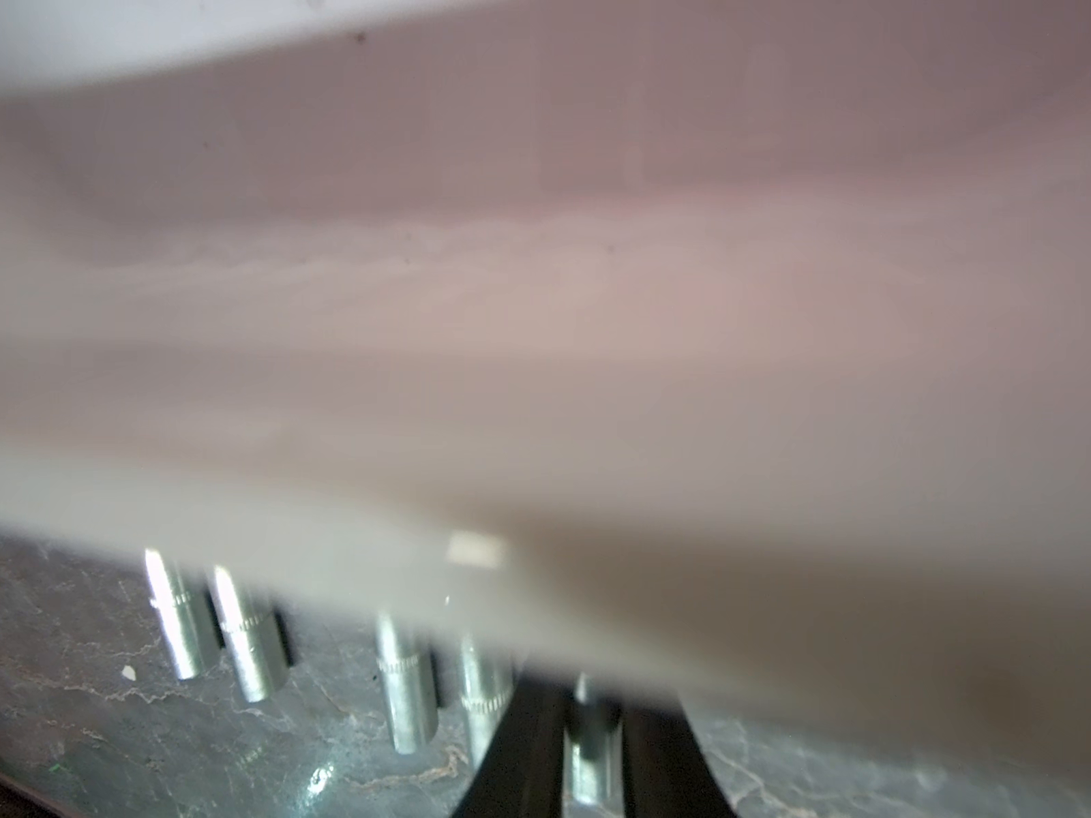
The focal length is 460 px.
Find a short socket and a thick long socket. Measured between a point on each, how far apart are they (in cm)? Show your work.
Short socket: at (179, 600), depth ≈ 13.4 cm
Thick long socket: at (247, 620), depth ≈ 12.6 cm
Offset in the image plane ≈ 2.6 cm
Depth offset = 13.4 − 12.6 = 0.8 cm
Total distance = √(offset in the image plane² + depth offset²) = √(2.6² + 0.8²) = 2.7 cm
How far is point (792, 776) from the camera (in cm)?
9.5
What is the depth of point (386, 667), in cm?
11.0
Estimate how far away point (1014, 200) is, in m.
0.059
